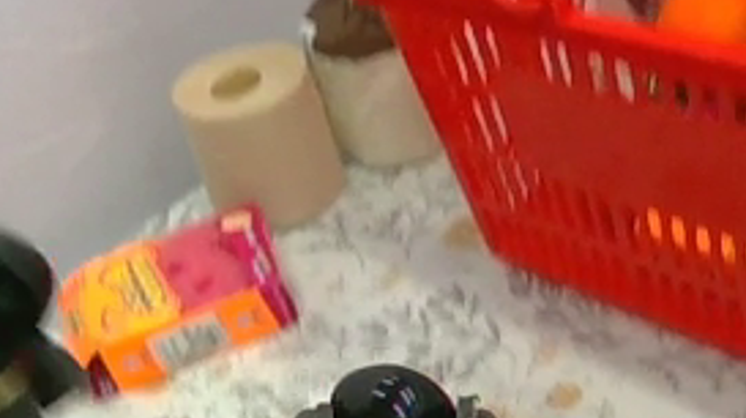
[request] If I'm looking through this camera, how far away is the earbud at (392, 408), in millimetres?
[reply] About 144 mm.
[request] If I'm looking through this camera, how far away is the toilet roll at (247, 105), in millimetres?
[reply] About 767 mm.
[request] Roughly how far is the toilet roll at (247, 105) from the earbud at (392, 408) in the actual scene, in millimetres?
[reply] Roughly 651 mm in a straight line.
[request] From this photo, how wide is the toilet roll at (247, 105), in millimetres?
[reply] That'd be about 100 mm.
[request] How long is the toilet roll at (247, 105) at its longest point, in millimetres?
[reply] I'd put the toilet roll at (247, 105) at 141 mm.
